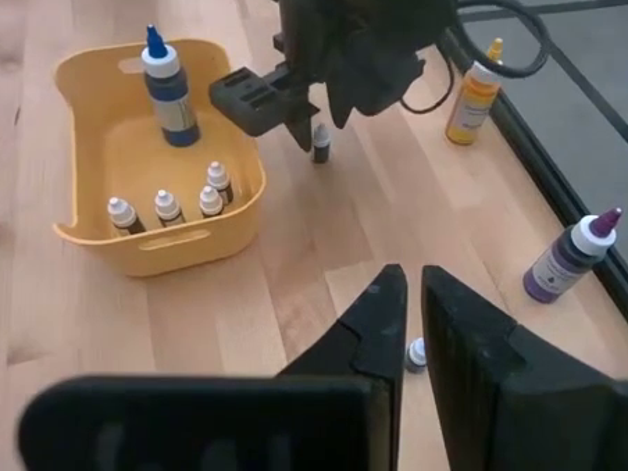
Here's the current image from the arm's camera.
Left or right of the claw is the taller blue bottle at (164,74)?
Left.

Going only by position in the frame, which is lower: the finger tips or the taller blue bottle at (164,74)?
The finger tips.

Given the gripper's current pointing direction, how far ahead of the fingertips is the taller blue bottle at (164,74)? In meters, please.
0.296 meters.

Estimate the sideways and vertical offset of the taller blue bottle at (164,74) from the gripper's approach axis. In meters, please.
Left by 0.179 meters and up by 0.038 meters.

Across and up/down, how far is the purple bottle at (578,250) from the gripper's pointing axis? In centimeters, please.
Right by 14.5 centimeters and down by 8.2 centimeters.

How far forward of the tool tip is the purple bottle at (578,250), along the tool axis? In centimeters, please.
20.7 centimeters.

